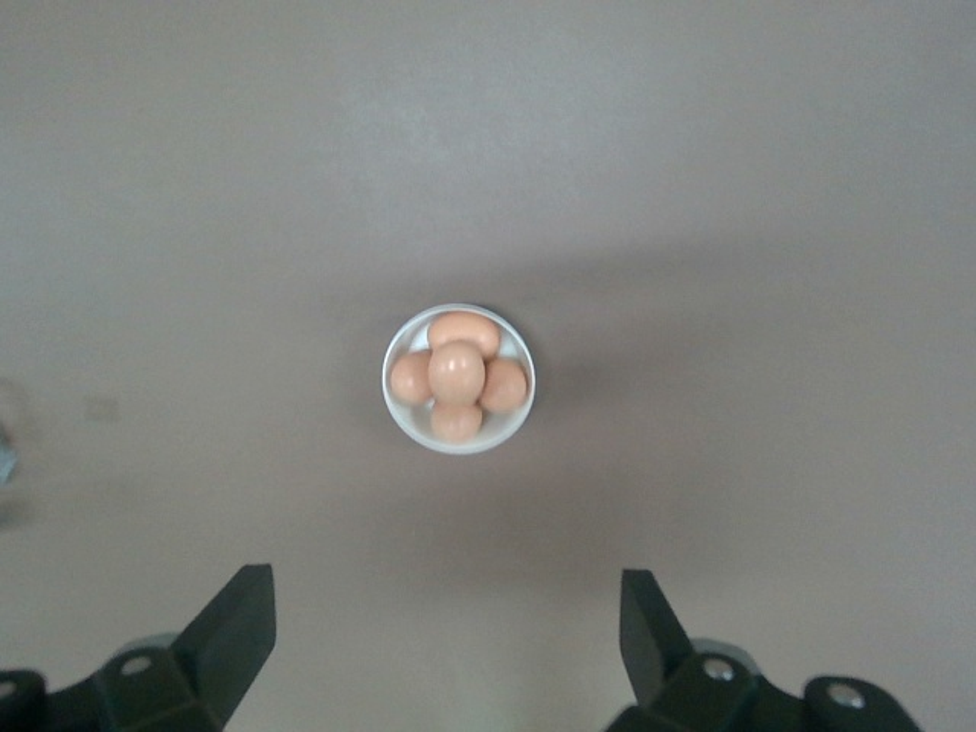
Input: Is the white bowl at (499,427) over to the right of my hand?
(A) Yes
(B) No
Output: (A) Yes
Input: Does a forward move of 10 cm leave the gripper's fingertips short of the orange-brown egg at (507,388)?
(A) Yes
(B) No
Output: (A) Yes
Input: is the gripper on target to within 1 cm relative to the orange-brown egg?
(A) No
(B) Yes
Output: (A) No
